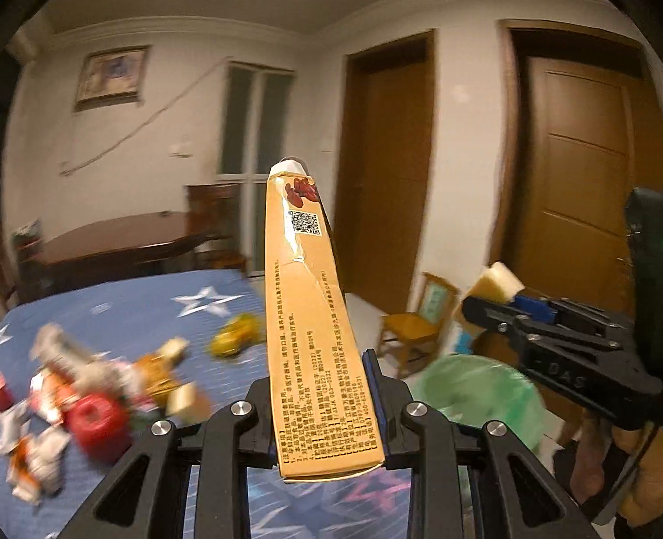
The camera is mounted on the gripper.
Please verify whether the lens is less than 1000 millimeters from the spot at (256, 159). no
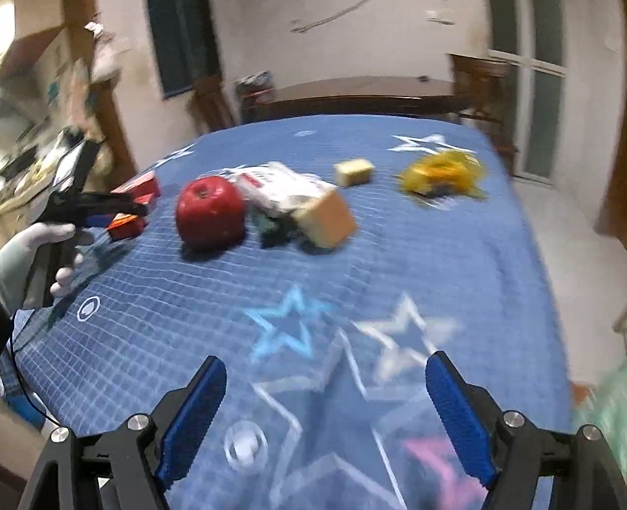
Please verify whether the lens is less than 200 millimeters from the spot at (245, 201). no
